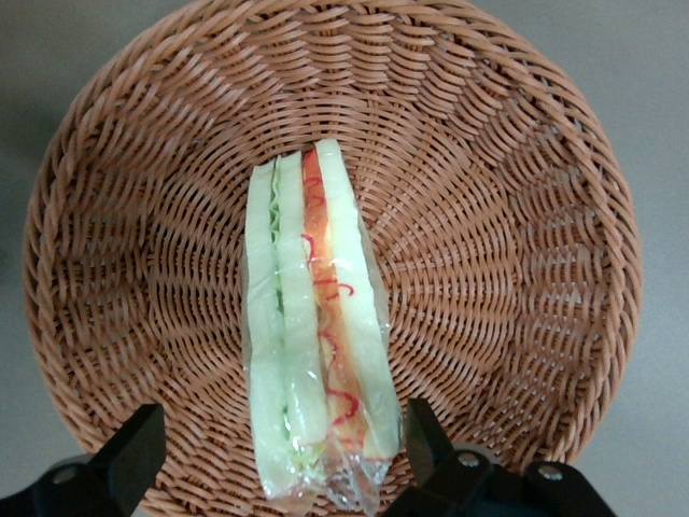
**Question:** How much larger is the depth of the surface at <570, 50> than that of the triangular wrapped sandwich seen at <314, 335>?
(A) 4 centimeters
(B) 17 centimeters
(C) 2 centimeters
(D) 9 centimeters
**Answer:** D

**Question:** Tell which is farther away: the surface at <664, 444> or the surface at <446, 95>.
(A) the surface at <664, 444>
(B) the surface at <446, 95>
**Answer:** A

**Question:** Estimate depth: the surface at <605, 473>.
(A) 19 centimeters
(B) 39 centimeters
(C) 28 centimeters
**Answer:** C

